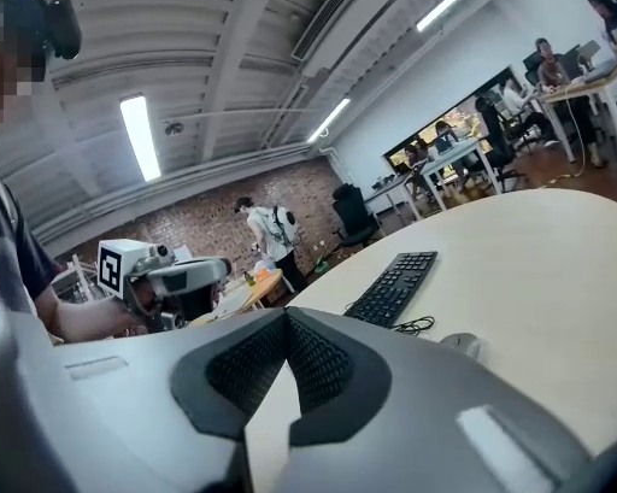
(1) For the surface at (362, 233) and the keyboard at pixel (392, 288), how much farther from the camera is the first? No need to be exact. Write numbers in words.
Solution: two hundred twelve centimetres
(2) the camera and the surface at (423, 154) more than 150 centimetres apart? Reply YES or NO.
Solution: YES
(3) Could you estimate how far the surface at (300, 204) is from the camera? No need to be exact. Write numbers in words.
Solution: three hundred ninety-six centimetres
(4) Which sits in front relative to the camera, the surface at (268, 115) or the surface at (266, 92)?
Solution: the surface at (266, 92)
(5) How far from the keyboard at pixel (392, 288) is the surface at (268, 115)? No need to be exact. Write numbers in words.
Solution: three hundred thirty-six centimetres
